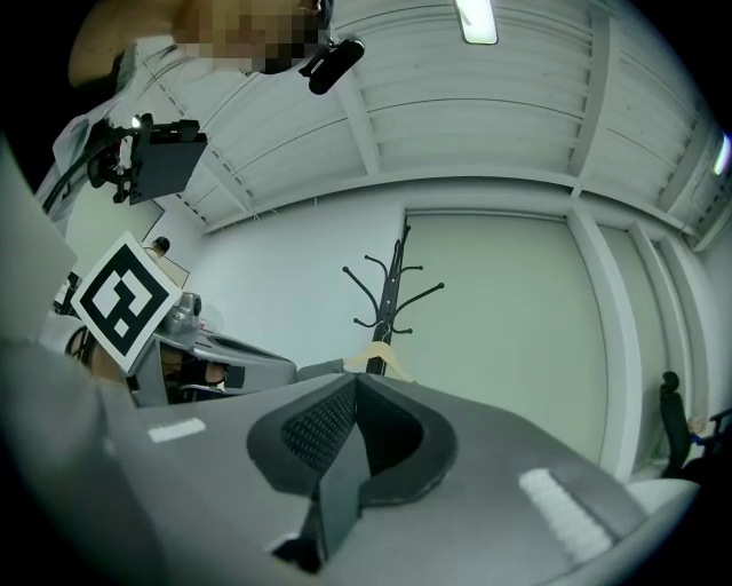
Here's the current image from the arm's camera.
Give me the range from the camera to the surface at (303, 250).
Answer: roughly 152.9 cm
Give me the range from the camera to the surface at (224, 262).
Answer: roughly 205.3 cm
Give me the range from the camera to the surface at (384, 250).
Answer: roughly 122.9 cm
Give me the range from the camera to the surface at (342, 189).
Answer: roughly 158.8 cm
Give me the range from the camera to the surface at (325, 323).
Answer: roughly 111.9 cm
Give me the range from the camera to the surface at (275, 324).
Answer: roughly 125.0 cm
